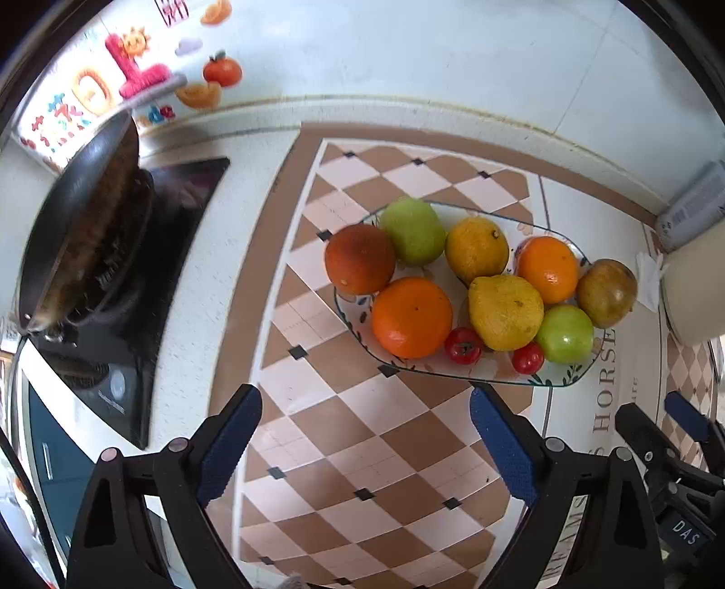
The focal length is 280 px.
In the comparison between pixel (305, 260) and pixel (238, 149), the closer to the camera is pixel (305, 260).
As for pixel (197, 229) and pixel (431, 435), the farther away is pixel (197, 229).
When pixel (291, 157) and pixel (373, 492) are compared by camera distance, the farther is pixel (291, 157).
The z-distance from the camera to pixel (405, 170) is 0.29 m.
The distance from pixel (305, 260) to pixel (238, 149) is 0.23 m.
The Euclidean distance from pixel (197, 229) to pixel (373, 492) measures 0.35 m.
